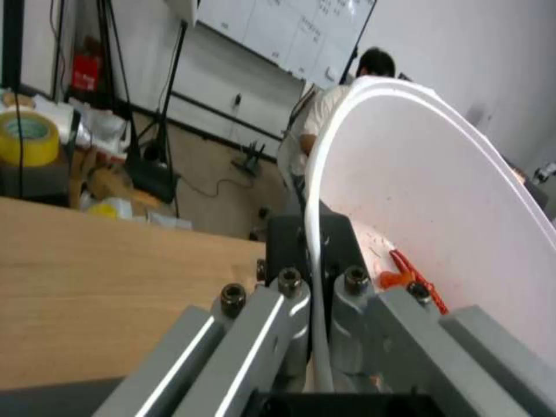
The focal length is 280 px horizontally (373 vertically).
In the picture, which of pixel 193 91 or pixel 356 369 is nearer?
pixel 356 369

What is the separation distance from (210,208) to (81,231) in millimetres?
1689

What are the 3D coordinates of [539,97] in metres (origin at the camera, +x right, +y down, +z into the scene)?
(3.889, -1.256, 4.123)

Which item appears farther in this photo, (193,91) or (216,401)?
(193,91)

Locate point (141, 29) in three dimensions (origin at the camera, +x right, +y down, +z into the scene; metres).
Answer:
(-1.079, -1.085, 2.237)

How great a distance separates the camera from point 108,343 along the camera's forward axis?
1.359 feet

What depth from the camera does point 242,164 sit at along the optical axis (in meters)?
2.919

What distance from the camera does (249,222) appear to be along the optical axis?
235.3cm

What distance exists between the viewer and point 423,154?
0.710 ft

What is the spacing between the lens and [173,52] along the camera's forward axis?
2.409 meters

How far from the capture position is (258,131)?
3.055 m

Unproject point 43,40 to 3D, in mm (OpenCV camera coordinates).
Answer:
(-1004, -553, 1210)

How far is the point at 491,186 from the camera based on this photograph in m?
0.217

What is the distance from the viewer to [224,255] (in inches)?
26.49

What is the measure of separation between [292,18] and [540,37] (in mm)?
3448

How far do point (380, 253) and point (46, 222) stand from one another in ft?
1.803

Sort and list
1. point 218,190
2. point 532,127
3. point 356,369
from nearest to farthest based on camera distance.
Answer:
1. point 356,369
2. point 218,190
3. point 532,127

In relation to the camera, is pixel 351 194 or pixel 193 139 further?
pixel 193 139

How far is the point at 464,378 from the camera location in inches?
2.48

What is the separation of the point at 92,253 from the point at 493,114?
16.338 feet

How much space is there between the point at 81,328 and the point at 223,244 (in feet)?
1.086

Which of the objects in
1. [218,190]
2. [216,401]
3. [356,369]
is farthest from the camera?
[218,190]

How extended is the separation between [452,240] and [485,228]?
24mm
